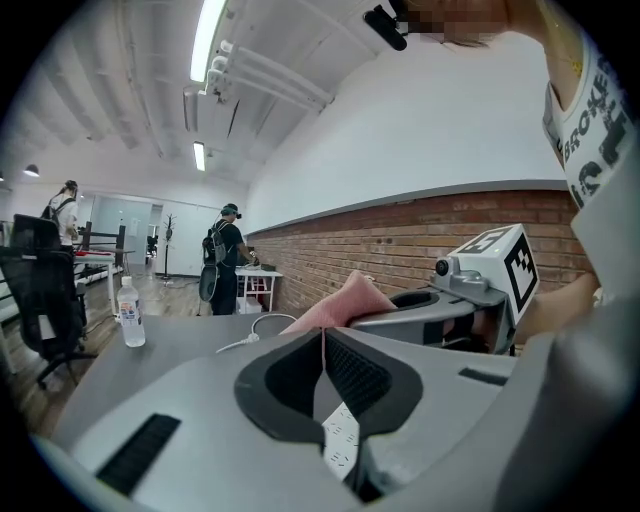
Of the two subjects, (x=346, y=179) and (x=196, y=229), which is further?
(x=196, y=229)

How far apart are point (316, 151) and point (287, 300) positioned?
1809 mm

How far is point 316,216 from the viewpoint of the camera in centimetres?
142.7

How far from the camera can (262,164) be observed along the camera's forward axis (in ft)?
10.99

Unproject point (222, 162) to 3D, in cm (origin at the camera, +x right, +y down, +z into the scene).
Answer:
(-256.4, -238.0, 318.2)

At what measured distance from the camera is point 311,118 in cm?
165.3

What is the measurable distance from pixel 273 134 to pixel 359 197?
261.0 centimetres

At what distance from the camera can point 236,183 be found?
4.16 metres

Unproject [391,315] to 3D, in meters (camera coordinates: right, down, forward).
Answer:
(0.058, 0.051, 0.113)

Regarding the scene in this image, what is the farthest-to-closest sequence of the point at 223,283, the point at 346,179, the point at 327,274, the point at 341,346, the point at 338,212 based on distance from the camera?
the point at 223,283 > the point at 327,274 > the point at 338,212 > the point at 346,179 > the point at 341,346

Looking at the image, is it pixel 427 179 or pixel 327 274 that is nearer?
pixel 427 179

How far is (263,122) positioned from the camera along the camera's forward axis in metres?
2.04

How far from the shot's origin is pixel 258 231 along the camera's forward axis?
9.896ft

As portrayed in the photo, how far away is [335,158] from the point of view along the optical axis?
1.18 meters

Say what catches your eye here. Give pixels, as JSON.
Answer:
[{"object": "strip", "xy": [340, 441]}]

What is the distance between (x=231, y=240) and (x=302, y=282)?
106.2 cm

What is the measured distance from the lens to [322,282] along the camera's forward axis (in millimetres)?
1377

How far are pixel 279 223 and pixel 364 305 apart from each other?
2.03 meters
